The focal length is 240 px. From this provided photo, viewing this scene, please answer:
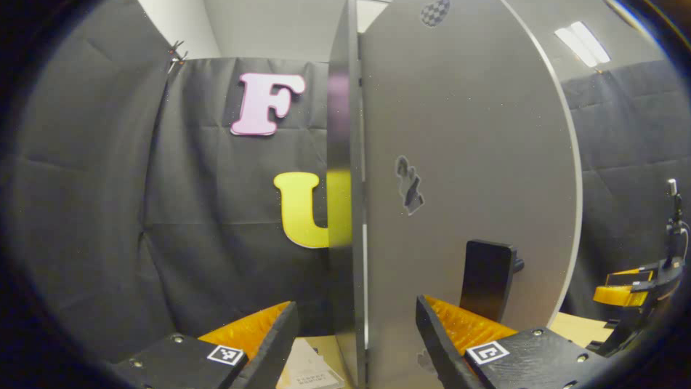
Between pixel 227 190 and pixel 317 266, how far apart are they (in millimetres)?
496

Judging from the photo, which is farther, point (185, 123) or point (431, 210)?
point (185, 123)

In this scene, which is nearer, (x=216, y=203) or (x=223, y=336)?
(x=223, y=336)

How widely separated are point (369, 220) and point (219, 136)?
82.6 cm

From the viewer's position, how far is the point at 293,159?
94.1 cm

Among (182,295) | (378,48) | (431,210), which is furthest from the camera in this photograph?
(182,295)

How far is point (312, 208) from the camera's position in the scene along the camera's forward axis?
3.055ft

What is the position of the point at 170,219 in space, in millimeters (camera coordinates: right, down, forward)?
(-697, 123, 727)

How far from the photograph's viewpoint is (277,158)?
92.1 cm

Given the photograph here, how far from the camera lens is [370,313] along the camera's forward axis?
1.112 ft

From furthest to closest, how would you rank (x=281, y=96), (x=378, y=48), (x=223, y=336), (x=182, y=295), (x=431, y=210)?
(x=281, y=96), (x=182, y=295), (x=378, y=48), (x=431, y=210), (x=223, y=336)

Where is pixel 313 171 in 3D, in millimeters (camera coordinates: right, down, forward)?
(-134, -106, 957)

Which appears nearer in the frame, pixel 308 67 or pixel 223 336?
pixel 223 336

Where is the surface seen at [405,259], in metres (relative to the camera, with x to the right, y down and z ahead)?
(0.071, 0.088, 0.258)

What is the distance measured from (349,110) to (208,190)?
29.12 inches

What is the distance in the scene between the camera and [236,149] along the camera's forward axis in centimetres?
87.0

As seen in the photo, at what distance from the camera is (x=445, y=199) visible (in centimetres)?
19.9

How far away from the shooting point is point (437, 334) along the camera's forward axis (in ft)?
0.301

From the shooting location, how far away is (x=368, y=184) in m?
0.349

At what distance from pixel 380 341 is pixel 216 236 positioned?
0.747 metres

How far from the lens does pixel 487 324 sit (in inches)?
3.38

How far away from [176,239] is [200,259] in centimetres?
13.5

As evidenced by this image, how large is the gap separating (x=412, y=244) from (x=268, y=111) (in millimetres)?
940
